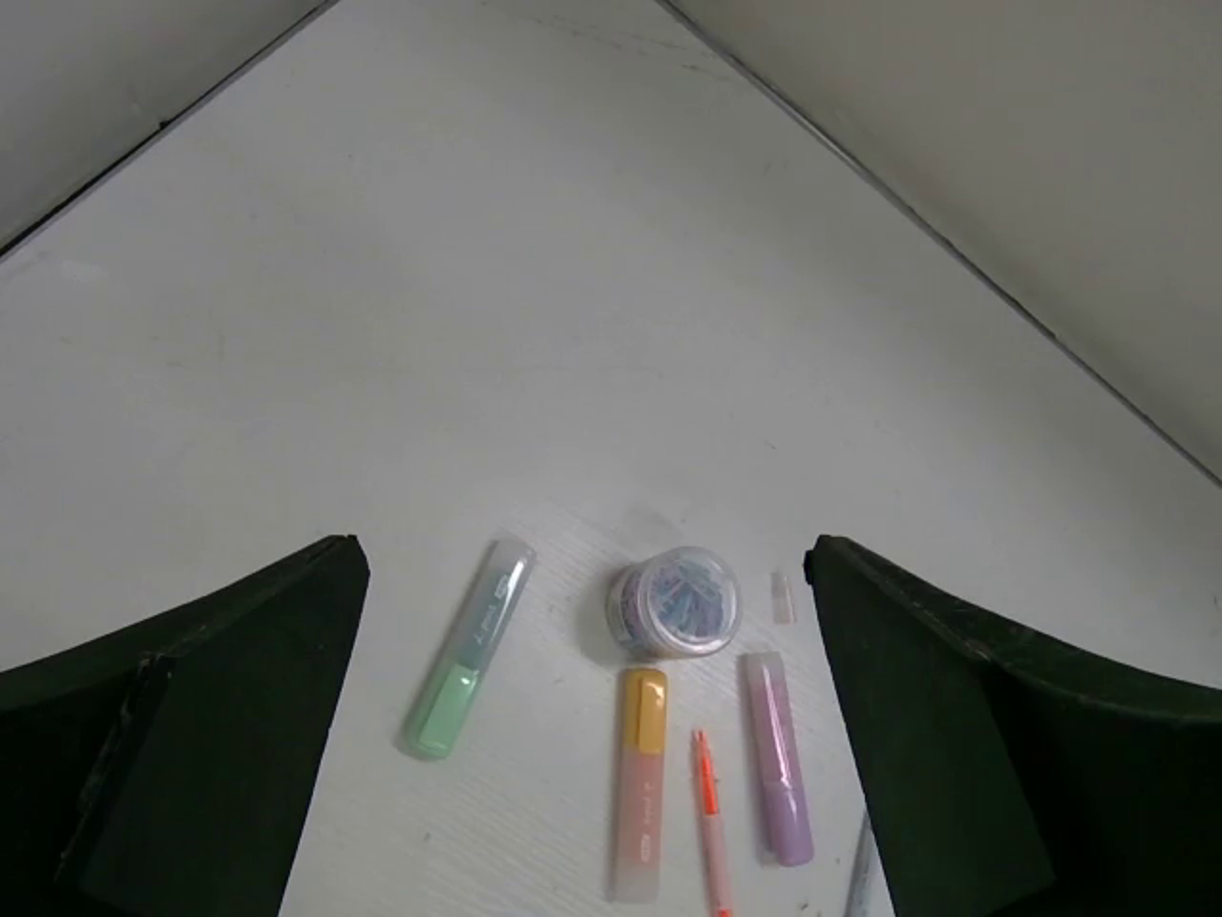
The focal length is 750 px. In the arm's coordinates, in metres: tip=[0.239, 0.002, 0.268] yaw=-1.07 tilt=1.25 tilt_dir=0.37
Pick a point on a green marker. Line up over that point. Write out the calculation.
Green marker: at (468, 650)
Spot straight below the gripper: (416, 658)
Offset right in the image ≈ 0.024 m
Offset up in the image ≈ 0.004 m
Image right, in the arm's axes = (cos(yaw), sin(yaw)) = (cos(-1.07), sin(-1.07)) = (0.480, -0.877)
Image up, in the arm's axes = (-sin(yaw), cos(yaw)) = (0.877, 0.480)
Move = offset right × image right + offset up × image up = 0.024 × (0.480, -0.877) + 0.004 × (0.877, 0.480) = (0.015, -0.019) m
Goal = tip + move = (0.239, 0.002) + (0.015, -0.019) = (0.254, -0.017) m
Distance to move = √(0.015² + (-0.019)²) = 0.024 m
Lined up before moving (within 0.02 m)? 0.024 ≥ 0.02, so no
